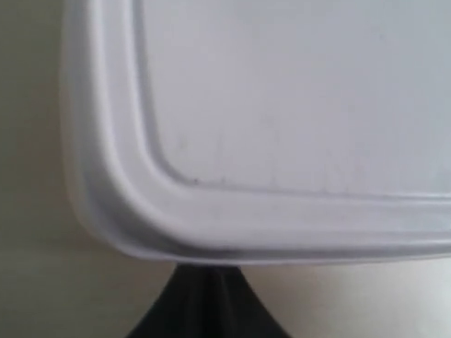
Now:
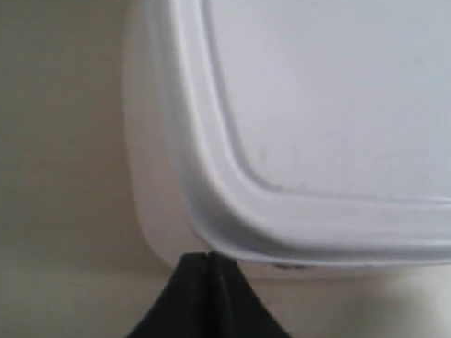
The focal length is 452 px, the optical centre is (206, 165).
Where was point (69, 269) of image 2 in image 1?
out of view
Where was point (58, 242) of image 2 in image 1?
out of view
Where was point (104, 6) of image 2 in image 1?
out of view
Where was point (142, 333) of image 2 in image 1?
on the gripper
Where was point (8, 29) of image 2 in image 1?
out of view
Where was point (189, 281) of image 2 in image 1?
on the gripper
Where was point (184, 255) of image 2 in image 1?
on the gripper
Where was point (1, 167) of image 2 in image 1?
out of view
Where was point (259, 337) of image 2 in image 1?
on the gripper
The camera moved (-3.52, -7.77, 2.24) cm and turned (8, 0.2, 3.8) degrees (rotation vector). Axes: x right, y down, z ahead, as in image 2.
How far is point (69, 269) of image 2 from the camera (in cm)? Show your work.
In image 1: out of view, so can't triangulate
Depth by eye: about 14.6 cm
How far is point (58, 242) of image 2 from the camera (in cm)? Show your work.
In image 1: out of view, so can't triangulate
Depth by eye: about 14.8 cm
